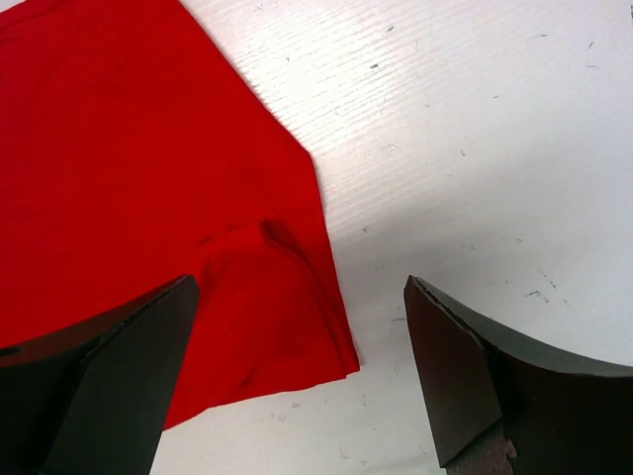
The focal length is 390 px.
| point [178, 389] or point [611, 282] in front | point [611, 282] |
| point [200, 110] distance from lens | 24.1 cm |
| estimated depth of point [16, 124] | 25.3 cm |
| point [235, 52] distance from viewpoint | 23.3 cm |
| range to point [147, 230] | 26.2 cm |
